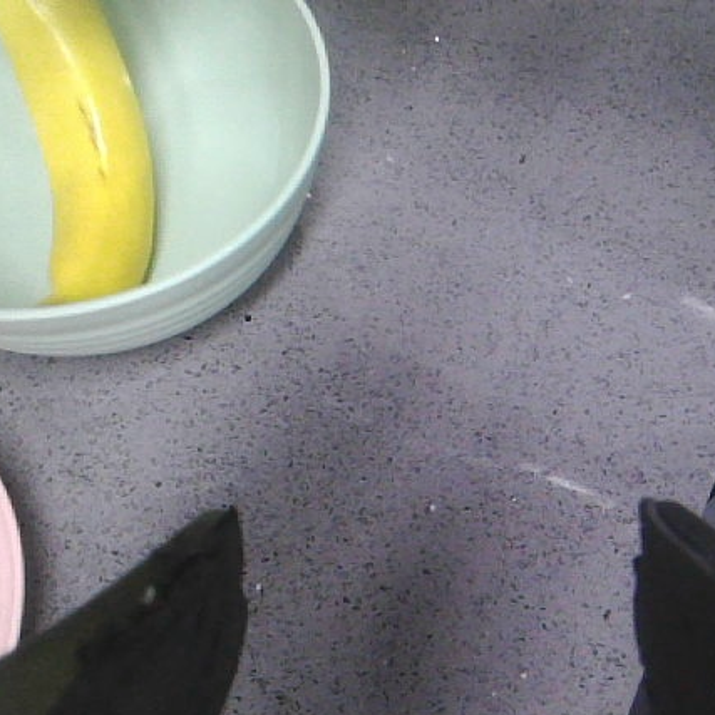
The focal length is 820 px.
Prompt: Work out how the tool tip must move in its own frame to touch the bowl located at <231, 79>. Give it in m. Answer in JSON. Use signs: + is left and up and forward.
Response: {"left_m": 0.090, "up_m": 0.063, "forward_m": 0.302}

